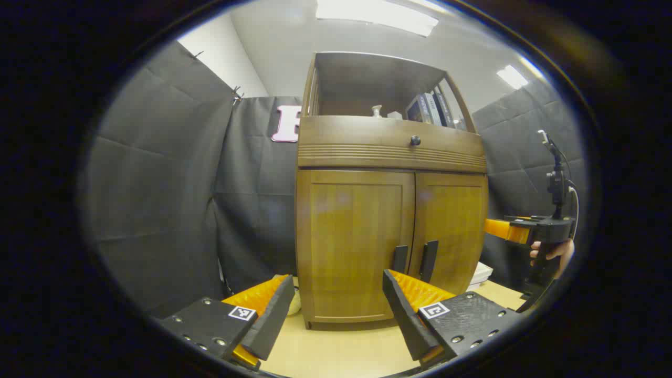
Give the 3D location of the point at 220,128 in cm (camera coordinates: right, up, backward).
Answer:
(-65.1, 40.9, -71.7)

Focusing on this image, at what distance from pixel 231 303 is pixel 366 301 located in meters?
0.384

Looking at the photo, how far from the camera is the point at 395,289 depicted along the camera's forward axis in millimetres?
104

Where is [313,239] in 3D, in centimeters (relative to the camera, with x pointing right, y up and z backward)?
(-4.7, -11.4, -34.5)

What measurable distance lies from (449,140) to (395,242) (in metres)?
0.332

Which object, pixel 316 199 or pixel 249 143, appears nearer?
pixel 316 199

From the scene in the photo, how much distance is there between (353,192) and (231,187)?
0.706 meters

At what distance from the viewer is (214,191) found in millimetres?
735

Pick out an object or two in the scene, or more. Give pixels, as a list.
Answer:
- pale table [336, 351]

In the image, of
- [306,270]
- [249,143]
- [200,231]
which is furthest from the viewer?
[249,143]

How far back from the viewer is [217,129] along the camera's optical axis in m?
0.695

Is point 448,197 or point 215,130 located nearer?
point 448,197

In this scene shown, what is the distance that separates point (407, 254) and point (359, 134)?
1.098 ft

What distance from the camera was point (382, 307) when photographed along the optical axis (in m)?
0.343

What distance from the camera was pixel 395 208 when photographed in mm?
349

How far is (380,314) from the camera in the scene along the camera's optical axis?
34.3 cm

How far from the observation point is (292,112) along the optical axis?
2.817 feet

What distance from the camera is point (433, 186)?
1.149ft
